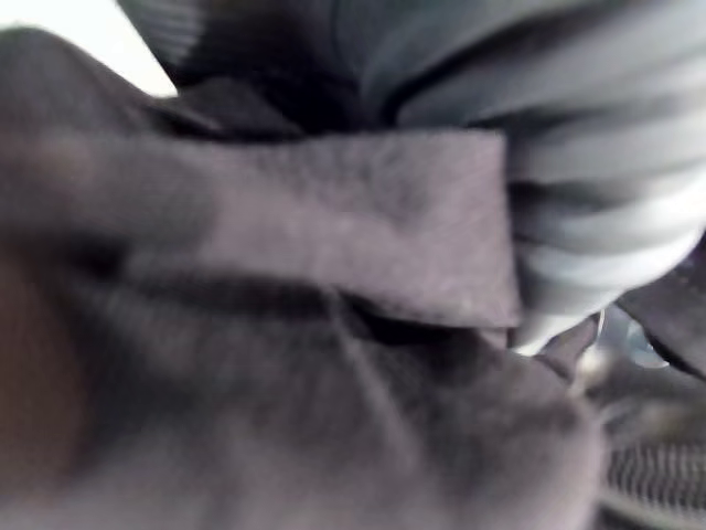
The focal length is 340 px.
Operator: Can you tell me whether pixel (x=500, y=428) or pixel (x=692, y=460) is closer to the camera?
Robot: pixel (x=500, y=428)
Operator: If I drew a straight line from pixel (x=363, y=370) to pixel (x=66, y=261), how long would it be?
Robot: 62mm
Operator: How far would I have to move to get from pixel (x=573, y=76) to pixel (x=375, y=18) in a straight line?
Robot: 36mm
